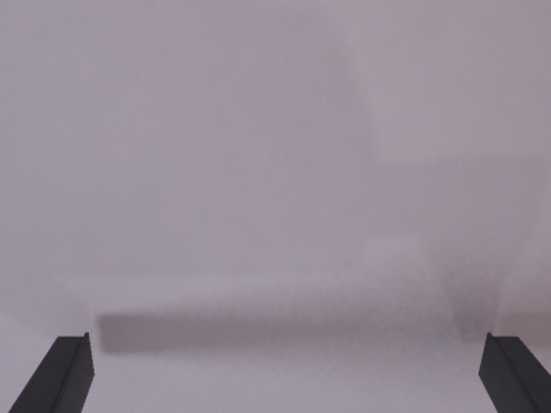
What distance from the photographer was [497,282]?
0.501 ft

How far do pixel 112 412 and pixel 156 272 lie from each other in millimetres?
53

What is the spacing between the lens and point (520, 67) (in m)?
0.125

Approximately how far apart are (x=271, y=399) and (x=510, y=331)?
0.072 m

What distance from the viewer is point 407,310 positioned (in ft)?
0.511

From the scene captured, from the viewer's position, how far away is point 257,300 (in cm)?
15.2

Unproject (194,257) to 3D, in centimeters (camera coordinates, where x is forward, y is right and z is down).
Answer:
(14.4, -2.1, 1.3)

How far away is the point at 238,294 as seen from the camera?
150 millimetres

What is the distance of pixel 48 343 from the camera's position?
6.10 inches

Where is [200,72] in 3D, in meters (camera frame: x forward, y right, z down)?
(0.121, -0.017, -0.030)

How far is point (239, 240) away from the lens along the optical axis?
14.2 centimetres

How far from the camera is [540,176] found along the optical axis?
13.8 cm

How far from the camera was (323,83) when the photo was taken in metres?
0.124

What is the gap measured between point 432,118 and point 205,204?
5.8cm

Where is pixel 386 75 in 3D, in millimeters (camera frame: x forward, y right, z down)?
(124, 25, -29)
